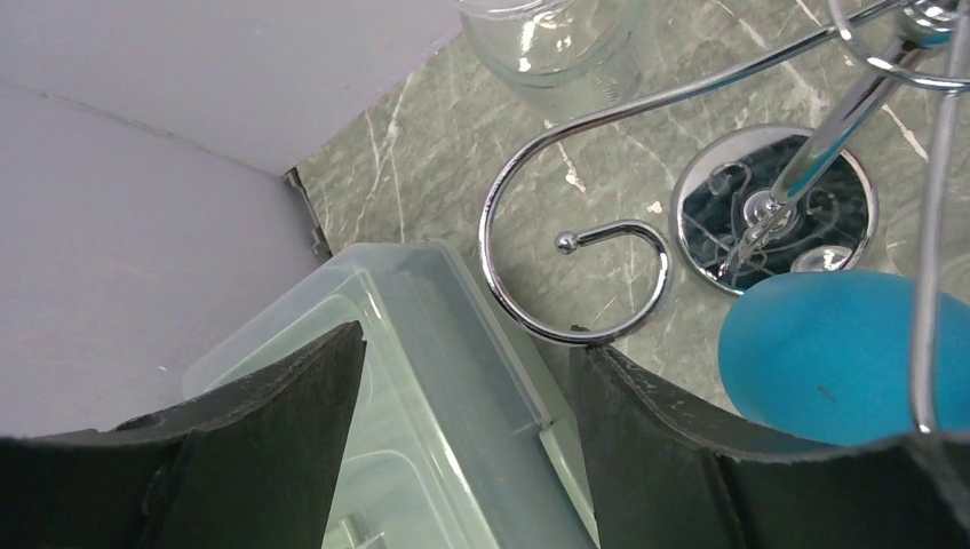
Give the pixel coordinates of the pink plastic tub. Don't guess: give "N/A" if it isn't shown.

N/A

